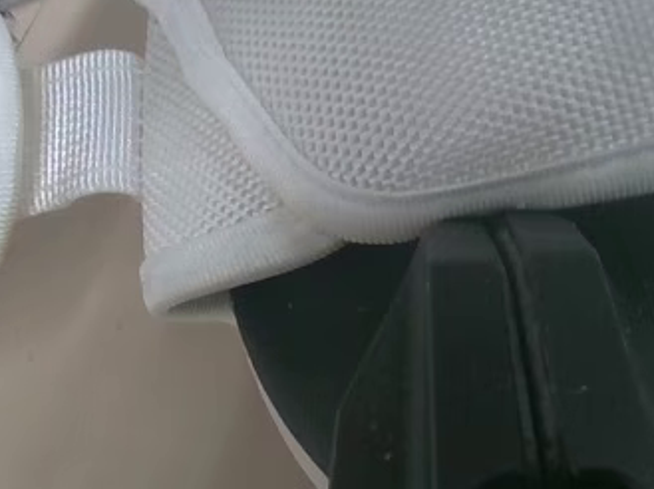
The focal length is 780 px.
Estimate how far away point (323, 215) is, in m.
0.100
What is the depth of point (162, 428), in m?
0.134
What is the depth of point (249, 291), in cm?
11.2
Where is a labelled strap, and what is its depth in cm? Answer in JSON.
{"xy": [84, 102], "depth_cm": 13.9}
